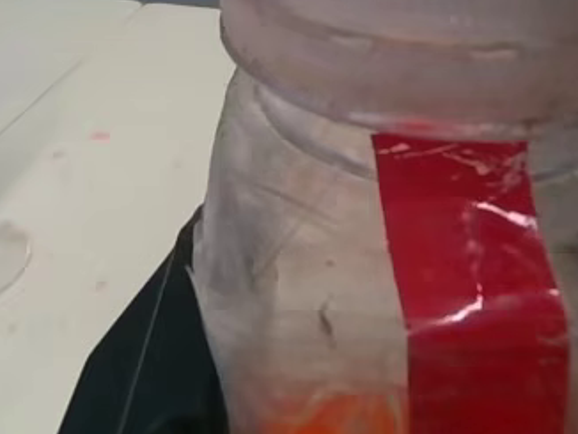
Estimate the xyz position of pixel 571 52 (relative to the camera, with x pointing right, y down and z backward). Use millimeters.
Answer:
(22, -13, -52)

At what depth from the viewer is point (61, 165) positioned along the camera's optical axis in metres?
0.41

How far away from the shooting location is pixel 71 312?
0.32 m

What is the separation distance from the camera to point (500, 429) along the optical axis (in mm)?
57

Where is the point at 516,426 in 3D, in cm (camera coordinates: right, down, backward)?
(1.8, 1.7, -5.7)

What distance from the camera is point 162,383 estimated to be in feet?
0.20

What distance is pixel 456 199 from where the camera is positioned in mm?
55

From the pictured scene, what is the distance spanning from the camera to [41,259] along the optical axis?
0.35 m

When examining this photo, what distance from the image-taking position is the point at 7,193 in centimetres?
39.0

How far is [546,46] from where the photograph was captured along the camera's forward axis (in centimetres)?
5.2

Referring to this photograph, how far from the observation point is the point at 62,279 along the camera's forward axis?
0.34 m

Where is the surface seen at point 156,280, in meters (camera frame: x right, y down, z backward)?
(-0.013, 0.006, -0.071)
